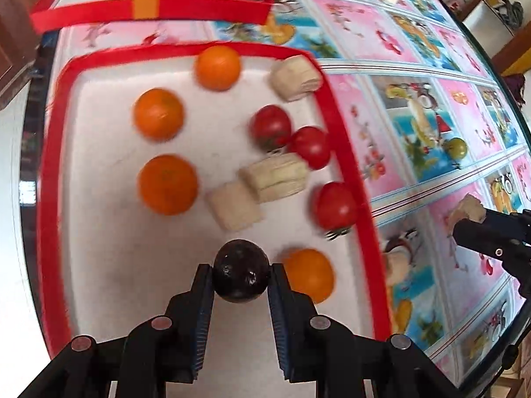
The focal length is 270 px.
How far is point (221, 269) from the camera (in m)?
0.110
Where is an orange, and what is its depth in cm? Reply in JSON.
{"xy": [169, 186], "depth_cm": 14.4}
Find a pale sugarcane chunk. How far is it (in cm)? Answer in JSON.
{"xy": [295, 77], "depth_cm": 18.5}
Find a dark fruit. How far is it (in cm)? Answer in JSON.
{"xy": [242, 265], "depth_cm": 10.9}
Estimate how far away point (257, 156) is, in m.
0.191
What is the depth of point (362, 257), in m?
0.174
